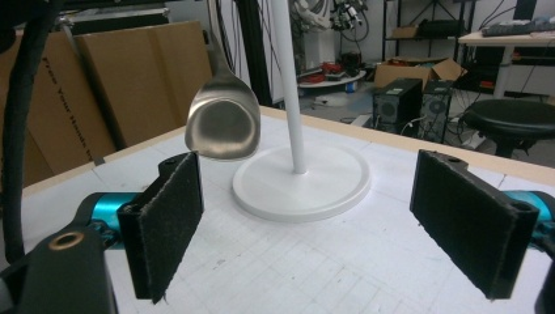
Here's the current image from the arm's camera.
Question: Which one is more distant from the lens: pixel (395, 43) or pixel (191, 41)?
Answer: pixel (395, 43)

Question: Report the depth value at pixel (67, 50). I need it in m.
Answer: 1.44

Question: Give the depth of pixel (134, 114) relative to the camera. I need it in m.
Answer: 1.73

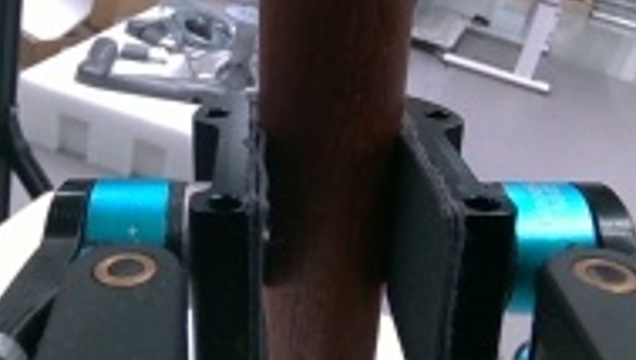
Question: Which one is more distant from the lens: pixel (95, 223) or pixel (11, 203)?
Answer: pixel (11, 203)

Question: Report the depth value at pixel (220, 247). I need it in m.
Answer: 0.08

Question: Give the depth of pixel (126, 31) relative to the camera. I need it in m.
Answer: 2.27

